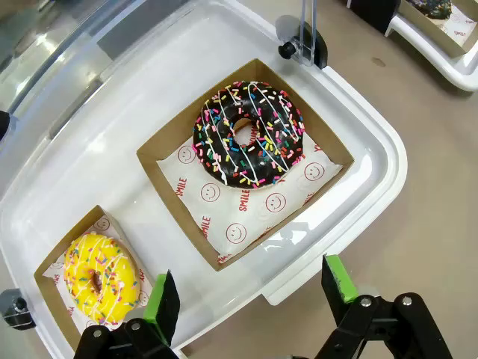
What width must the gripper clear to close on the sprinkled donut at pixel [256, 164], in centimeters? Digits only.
8.9
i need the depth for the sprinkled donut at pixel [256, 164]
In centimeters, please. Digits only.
21.1
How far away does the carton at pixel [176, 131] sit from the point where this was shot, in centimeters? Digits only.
23.7
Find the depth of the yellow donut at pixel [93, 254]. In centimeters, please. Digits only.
22.4
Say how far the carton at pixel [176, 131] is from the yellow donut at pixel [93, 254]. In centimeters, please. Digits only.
14.0
